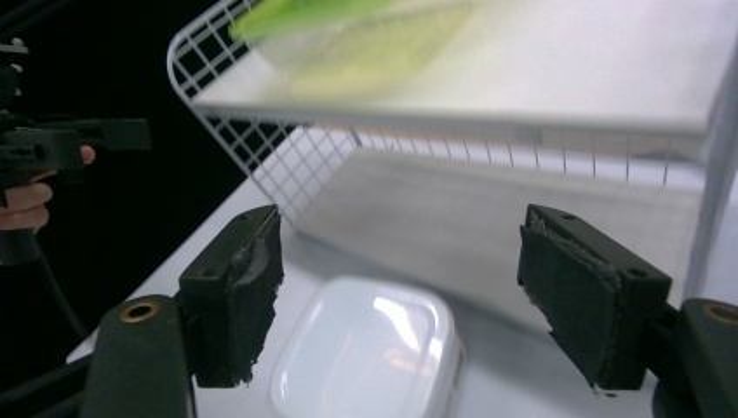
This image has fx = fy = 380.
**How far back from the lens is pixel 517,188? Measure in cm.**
I'd estimate 36.4cm.

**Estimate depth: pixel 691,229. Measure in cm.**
Somewhere near 27.1cm.

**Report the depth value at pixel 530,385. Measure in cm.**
It's 26.4cm away.

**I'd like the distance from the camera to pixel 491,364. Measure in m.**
Roughly 0.283m from the viewpoint.

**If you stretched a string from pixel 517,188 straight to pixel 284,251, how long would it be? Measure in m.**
It comes to 0.286m.

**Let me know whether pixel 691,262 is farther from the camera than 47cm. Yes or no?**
No

